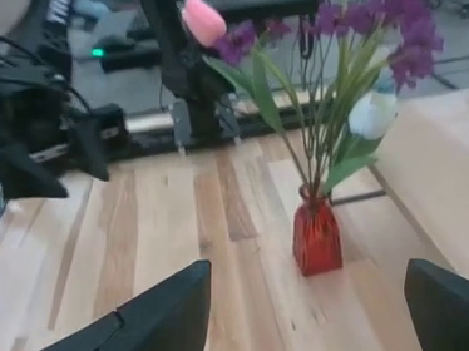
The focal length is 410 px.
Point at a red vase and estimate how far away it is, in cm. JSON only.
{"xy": [315, 238], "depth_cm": 48.3}
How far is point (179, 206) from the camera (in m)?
0.642
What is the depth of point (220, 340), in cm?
44.2
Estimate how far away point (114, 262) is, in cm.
55.4
